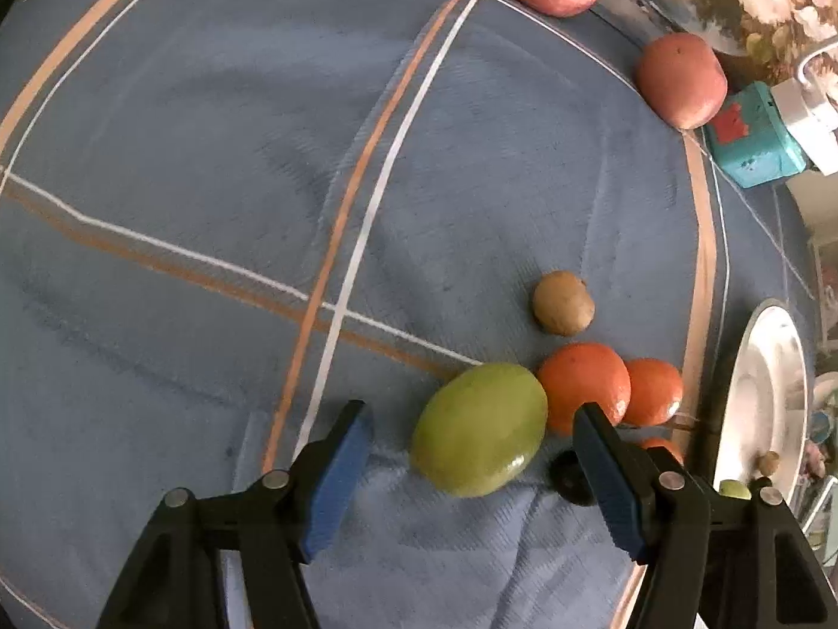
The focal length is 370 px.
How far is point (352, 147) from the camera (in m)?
0.132
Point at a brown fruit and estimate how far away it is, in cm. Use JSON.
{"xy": [564, 310], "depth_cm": 14.2}
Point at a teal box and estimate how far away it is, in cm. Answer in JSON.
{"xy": [747, 139], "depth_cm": 23.6}
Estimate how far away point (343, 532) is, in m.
0.111
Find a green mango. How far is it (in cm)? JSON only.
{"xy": [478, 431], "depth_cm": 10.7}
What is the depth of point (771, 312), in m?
0.223
